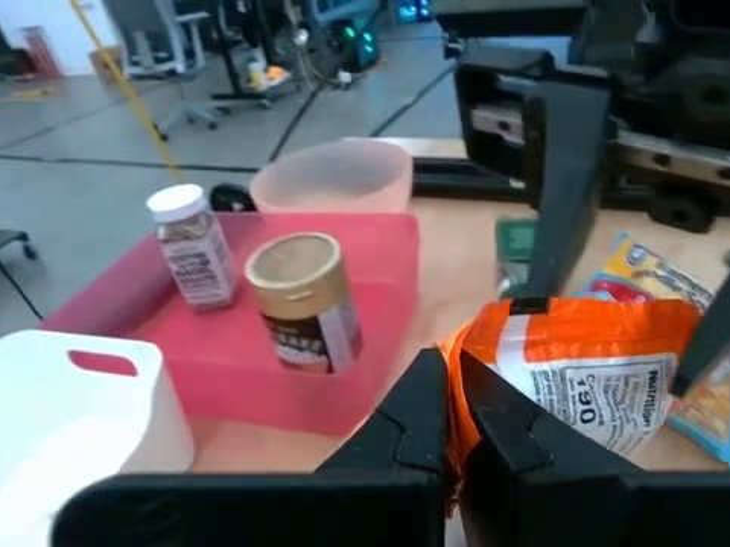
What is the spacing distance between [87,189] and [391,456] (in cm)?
375.3

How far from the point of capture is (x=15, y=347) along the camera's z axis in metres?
0.333

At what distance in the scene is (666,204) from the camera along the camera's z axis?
17.5cm

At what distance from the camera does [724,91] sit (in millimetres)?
146

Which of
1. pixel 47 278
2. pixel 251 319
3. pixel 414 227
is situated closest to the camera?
pixel 414 227

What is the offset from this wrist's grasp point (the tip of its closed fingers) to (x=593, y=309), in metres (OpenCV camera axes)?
(0.044, -0.011, 0.018)

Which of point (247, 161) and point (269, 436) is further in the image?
point (247, 161)

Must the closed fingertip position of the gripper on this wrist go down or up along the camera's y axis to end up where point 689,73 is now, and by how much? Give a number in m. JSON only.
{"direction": "up", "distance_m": 0.082}

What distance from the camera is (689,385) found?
115 millimetres

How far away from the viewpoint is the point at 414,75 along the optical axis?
4.273m

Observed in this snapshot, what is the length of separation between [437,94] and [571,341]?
12.757 ft

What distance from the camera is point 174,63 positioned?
3.794 m

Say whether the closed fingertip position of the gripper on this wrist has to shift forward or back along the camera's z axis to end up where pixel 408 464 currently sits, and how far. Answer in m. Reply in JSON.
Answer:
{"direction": "back", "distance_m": 0.050}

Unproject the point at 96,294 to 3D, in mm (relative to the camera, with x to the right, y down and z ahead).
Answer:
(-219, 17, 413)

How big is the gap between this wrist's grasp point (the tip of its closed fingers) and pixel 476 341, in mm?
16

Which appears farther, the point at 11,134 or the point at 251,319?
the point at 11,134

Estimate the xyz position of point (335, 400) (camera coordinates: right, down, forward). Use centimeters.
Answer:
(-1.7, 7.6, 29.4)

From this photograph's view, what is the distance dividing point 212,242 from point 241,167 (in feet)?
9.438

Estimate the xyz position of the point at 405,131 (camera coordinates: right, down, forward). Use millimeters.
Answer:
(265, -921, 3192)

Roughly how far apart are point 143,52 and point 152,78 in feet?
0.695

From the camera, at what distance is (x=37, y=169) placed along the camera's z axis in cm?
380.1

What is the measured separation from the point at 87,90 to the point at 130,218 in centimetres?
325.7

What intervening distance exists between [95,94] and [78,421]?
5647 millimetres

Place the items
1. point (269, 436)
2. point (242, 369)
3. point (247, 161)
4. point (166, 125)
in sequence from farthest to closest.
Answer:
point (166, 125)
point (247, 161)
point (269, 436)
point (242, 369)

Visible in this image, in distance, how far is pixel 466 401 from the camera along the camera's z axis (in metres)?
0.079

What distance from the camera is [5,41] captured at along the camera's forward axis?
518.4cm

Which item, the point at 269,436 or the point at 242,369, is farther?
the point at 269,436
